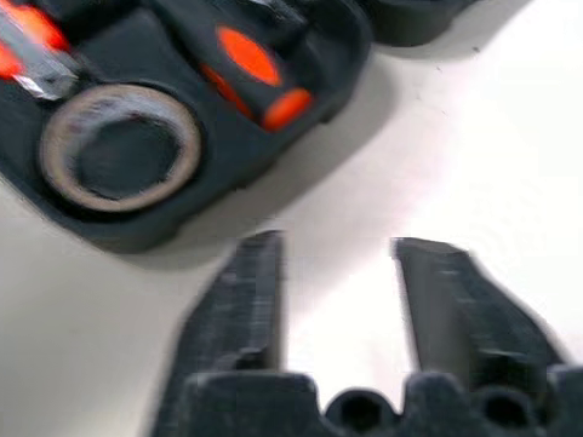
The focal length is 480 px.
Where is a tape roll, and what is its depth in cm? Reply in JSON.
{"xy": [110, 104], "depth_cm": 17.7}
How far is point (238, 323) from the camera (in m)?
0.07
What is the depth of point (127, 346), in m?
0.17
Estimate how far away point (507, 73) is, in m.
0.21
